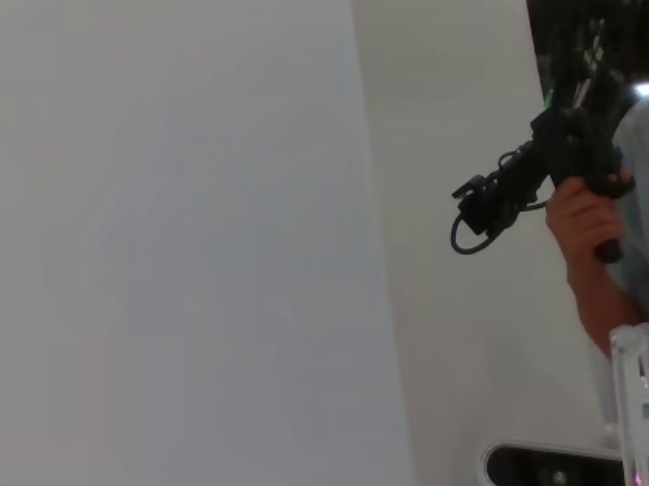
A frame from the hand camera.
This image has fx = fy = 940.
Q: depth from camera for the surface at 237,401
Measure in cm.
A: 77.1 centimetres
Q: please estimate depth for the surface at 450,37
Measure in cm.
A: 165.9 centimetres
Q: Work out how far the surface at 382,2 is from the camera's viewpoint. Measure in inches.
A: 66.9 inches
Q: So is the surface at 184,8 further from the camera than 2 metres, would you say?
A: No
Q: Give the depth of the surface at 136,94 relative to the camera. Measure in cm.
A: 82.8 centimetres
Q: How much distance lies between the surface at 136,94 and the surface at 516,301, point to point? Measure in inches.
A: 35.5 inches
